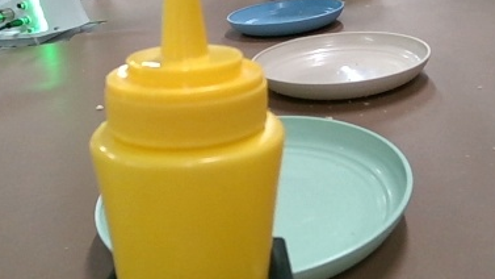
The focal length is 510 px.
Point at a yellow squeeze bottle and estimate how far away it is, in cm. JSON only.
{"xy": [189, 144], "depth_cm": 9.9}
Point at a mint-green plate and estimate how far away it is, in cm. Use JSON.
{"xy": [347, 180], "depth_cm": 34.4}
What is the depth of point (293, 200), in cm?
33.1
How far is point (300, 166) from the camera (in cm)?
37.3
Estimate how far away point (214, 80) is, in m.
0.100
